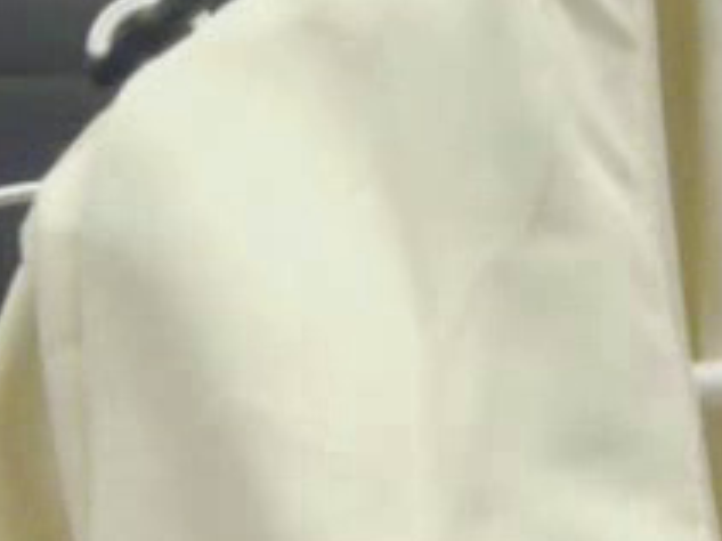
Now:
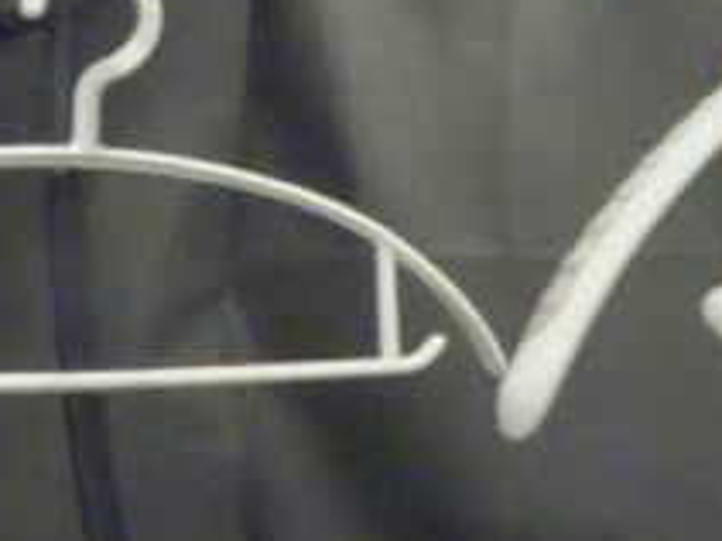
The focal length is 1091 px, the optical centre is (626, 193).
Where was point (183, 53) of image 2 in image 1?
hidden
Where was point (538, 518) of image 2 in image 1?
out of view
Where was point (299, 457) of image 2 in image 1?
hidden
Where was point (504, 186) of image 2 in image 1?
out of view
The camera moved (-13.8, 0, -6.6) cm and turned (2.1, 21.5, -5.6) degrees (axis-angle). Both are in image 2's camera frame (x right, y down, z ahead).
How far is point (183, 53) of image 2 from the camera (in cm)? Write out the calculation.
In image 1: hidden, so can't triangulate
Depth by eye ≈ 106.2 cm
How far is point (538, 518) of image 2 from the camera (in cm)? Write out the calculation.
In image 1: out of view, so can't triangulate
Depth by eye ≈ 90.0 cm
